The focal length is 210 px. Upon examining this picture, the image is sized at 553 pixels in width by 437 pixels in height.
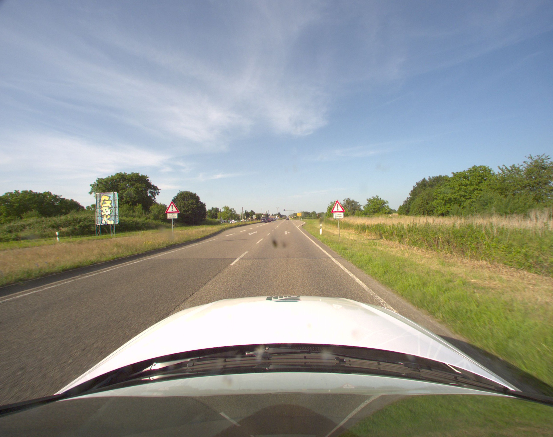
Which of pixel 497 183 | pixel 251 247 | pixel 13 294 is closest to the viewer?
pixel 13 294

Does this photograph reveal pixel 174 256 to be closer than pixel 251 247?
Yes

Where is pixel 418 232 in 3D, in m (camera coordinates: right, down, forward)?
(7.59, 0.81, 11.37)

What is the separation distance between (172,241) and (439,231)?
43.8 feet

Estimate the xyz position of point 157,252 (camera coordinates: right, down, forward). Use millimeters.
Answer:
(-5595, 1595, 9459)

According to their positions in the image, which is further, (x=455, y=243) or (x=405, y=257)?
(x=455, y=243)

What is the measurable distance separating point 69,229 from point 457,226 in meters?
40.0

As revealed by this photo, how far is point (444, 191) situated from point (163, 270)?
189 feet

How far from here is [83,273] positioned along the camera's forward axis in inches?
231

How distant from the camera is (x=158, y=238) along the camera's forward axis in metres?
12.1

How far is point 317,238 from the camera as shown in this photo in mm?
14658

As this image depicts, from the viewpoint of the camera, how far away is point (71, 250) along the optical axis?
7415 millimetres

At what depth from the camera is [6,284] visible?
179 inches

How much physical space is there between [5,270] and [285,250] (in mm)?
8172

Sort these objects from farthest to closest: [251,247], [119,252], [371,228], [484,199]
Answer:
[484,199], [371,228], [251,247], [119,252]

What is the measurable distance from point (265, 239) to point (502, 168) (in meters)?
46.1

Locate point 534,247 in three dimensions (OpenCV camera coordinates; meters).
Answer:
(7.52, 0.87, 6.12)

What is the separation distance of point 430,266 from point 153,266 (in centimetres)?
850

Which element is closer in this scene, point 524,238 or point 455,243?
point 524,238

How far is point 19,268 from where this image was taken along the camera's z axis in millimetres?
5252

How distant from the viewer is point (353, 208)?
55.9 m

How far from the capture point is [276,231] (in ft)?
76.3

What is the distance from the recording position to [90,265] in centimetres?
633
